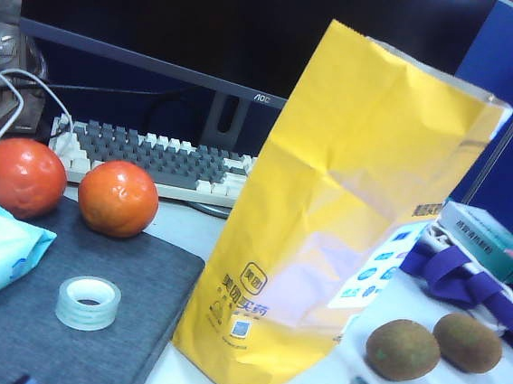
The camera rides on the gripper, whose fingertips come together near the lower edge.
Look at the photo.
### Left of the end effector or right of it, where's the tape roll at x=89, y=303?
left

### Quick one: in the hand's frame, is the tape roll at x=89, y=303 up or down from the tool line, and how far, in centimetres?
14.3 down

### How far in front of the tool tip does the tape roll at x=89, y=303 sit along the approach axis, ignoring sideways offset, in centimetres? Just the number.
19.2

